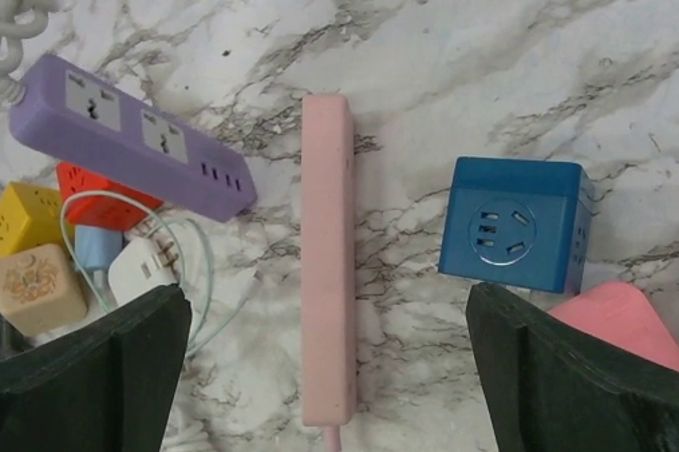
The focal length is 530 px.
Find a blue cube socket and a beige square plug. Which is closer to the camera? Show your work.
Blue cube socket: at (520, 213), depth: about 23.9 cm
Beige square plug: at (40, 298), depth: about 43.6 cm
Comparison: 23.9 < 43.6
Closer to the camera: blue cube socket
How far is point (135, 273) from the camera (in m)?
0.43
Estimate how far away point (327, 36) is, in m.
0.39
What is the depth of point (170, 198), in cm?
35.2
